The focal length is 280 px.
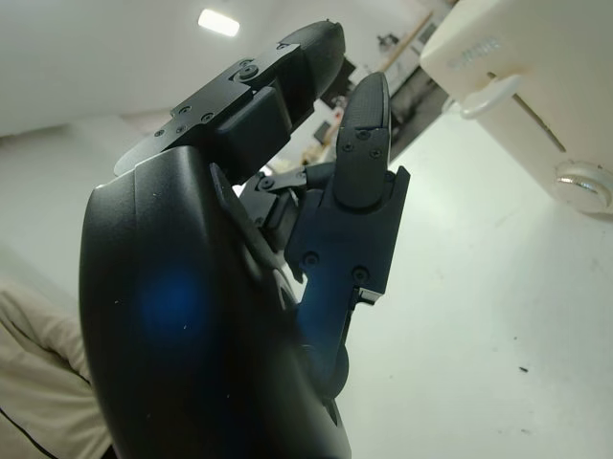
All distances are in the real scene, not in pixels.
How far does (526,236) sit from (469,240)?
2.20 inches

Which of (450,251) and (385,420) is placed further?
(450,251)

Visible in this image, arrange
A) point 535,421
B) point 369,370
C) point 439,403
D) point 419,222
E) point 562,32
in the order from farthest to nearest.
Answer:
point 419,222 > point 369,370 > point 439,403 > point 535,421 > point 562,32

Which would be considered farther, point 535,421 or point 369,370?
point 369,370

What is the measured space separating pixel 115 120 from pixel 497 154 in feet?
12.799

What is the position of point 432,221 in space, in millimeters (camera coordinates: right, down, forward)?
(173, -1, 369)

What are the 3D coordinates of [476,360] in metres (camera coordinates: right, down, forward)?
(0.125, 0.098, 0.200)

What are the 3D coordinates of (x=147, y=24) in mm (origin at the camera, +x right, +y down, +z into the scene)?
(-1429, -1872, 2666)

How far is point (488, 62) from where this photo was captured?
5.68 inches

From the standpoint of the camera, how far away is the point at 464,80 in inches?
6.59

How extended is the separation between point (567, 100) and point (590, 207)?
75mm

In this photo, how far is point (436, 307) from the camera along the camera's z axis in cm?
26.5

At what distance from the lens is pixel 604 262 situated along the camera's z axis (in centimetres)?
17.0

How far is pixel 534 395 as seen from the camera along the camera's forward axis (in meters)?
0.158

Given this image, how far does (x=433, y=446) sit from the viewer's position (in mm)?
186

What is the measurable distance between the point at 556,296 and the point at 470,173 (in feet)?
0.724

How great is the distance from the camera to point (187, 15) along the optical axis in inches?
113.73

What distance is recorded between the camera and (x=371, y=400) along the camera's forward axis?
0.259 metres

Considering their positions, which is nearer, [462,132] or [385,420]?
[385,420]

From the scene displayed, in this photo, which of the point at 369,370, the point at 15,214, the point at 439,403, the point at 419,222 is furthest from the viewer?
the point at 15,214

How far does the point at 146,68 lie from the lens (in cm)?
304.0

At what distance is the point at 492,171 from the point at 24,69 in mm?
3258

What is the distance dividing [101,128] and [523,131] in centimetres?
386.6
